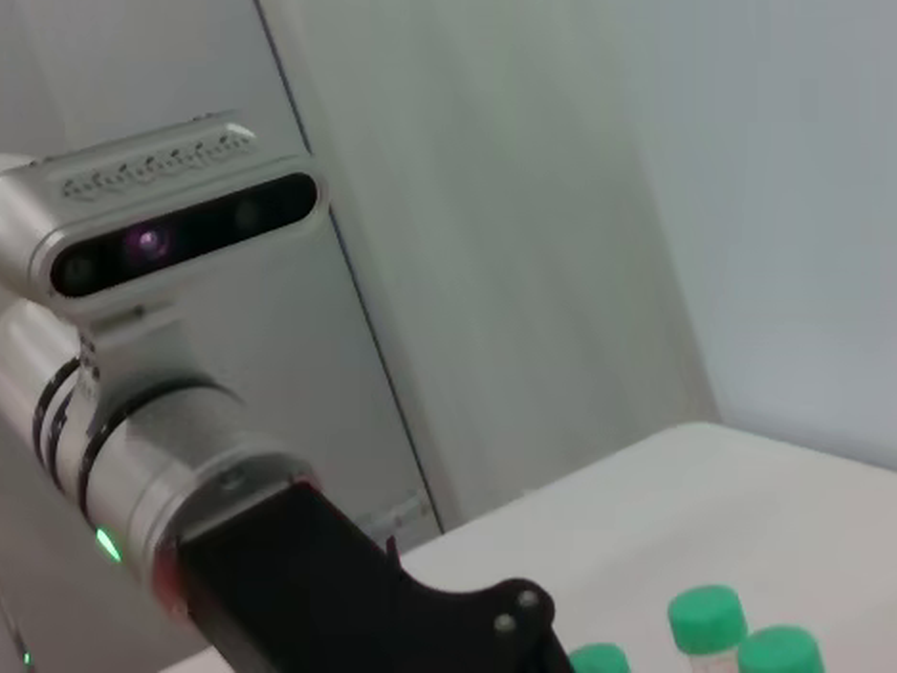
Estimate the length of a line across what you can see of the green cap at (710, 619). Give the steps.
Real size ≈ 2.1 cm
Opposite edges: (671, 629), (742, 612)
Size in the image = √((742 − 671)² + (629 − 612)²) = 73 px
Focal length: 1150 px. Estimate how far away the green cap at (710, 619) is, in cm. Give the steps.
Depth = focal length × real size / size in the image = 1150 × 2.1 / 73 = 33.1 cm
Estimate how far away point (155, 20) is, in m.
1.78
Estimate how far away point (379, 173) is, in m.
1.58
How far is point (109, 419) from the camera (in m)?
0.33
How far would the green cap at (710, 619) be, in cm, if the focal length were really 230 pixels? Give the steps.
Depth = focal length × real size / size in the image = 230 × 2.1 / 73 = 6.6 cm
